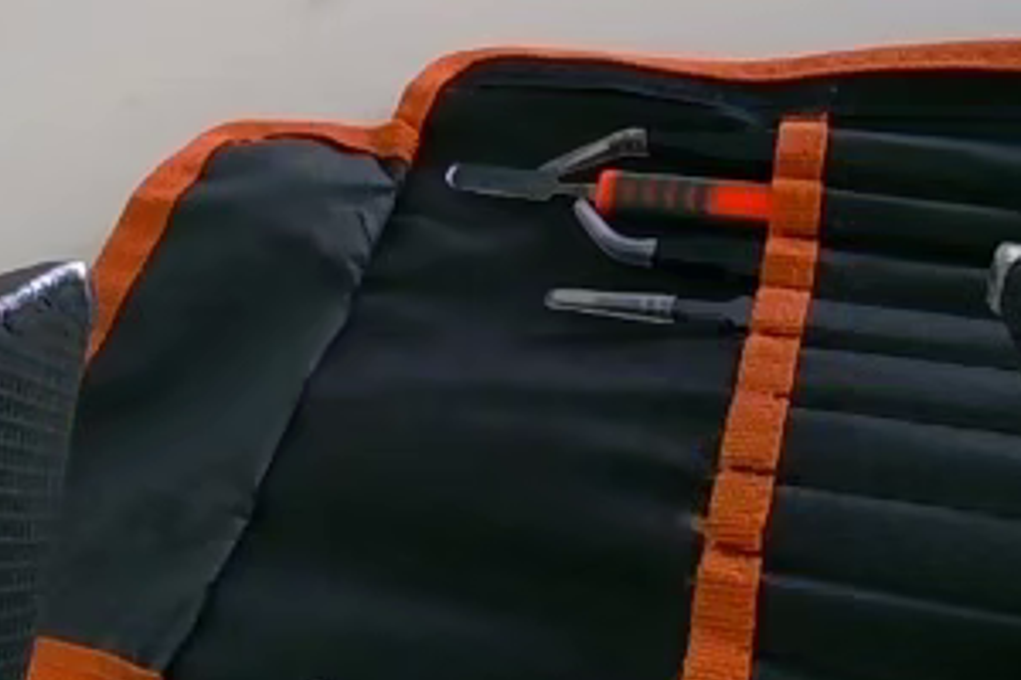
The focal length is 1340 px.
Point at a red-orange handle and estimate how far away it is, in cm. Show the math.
Pixel: (617, 195)
Edge pixels: (596, 192), (769, 205)
Apparent span = √((769 − 596)² + (205 − 192)²) = 173 px
Real span ≈ 3.7 cm
Distance from the camera = focal length × real span / apparent span = 1340 × 3.7 / 173 = 28.7 cm
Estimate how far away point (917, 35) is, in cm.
32.2
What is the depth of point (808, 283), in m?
0.264
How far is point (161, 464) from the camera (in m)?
0.260
